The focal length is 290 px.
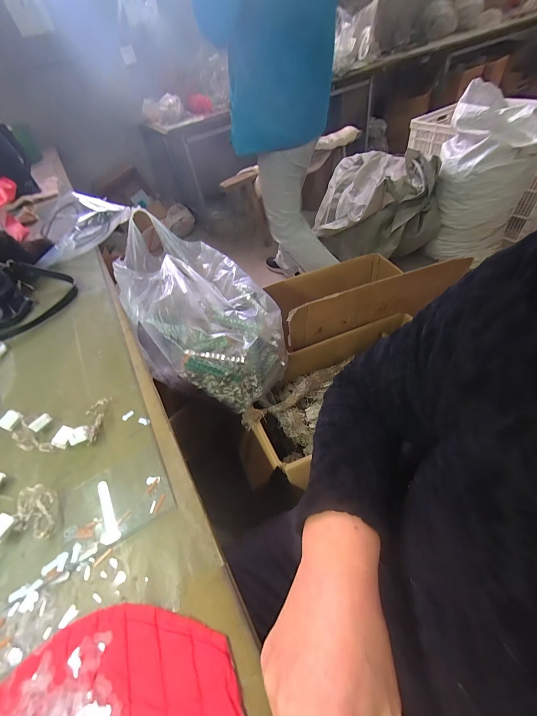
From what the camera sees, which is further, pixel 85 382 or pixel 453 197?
pixel 453 197

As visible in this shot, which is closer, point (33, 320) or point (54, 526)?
point (54, 526)

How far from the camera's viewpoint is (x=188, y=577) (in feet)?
0.98

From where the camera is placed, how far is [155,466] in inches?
14.89

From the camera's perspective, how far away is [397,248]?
1.47m

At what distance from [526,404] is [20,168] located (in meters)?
1.77

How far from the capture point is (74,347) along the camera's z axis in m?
0.56

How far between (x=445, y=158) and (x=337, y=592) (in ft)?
5.82

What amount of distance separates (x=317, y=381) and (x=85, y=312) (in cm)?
54.9

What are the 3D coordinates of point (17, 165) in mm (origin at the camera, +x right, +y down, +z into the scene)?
(-1041, -796, 1183)

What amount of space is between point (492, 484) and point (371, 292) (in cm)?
55.5

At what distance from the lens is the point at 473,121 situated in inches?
50.76

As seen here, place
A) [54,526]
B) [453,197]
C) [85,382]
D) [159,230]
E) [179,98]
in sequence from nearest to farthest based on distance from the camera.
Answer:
[54,526] → [85,382] → [159,230] → [453,197] → [179,98]

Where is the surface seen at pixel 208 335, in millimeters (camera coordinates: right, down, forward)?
(-117, -43, 557)

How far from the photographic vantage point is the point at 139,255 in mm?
729

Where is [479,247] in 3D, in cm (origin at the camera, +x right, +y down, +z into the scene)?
(116.1, -61.0, 157.1)

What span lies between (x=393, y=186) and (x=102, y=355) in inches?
57.46

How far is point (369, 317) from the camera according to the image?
730mm

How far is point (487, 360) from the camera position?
0.17 metres

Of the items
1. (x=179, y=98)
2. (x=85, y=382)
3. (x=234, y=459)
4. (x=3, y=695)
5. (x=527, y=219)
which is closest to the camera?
(x=3, y=695)

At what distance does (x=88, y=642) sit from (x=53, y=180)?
1727 mm

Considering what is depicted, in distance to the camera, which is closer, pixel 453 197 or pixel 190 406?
pixel 190 406

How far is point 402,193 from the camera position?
1.36m
